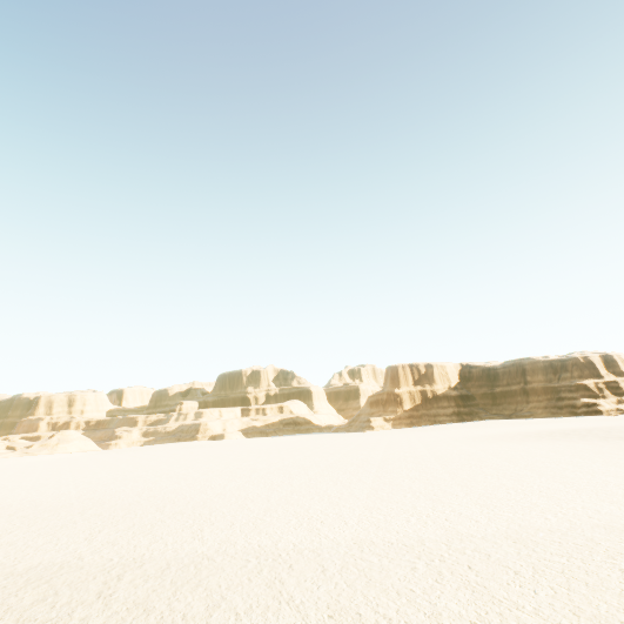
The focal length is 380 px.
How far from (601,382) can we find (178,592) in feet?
304

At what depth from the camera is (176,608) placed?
643cm

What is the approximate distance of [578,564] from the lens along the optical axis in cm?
723

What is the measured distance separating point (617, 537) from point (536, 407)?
8408 cm

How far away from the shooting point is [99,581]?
7.88m

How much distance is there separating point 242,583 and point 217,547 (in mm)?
2775

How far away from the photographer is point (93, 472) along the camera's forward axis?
33.4m

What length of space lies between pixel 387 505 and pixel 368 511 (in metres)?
1.01

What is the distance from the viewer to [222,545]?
9.78 meters

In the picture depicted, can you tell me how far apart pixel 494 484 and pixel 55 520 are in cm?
1780

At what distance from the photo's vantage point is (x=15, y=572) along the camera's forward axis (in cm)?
871

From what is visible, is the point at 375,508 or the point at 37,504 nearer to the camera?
the point at 375,508

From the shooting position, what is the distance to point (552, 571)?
6.99 meters

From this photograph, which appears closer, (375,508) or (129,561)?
(129,561)

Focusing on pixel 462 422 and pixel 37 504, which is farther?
pixel 462 422

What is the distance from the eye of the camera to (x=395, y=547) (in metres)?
8.85

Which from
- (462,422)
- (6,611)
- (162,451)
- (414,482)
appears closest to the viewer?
(6,611)

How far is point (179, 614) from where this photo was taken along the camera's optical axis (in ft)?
20.4

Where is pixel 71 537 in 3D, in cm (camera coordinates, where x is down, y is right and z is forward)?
(734, -775, 1161)

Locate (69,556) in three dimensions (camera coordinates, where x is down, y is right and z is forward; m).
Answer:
(6.66, -6.52, 9.71)

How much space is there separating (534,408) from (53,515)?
8822 cm

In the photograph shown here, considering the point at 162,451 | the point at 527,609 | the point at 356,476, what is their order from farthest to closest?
1. the point at 162,451
2. the point at 356,476
3. the point at 527,609

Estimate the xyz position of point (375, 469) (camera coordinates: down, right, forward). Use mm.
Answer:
(9771, 3824, 22663)
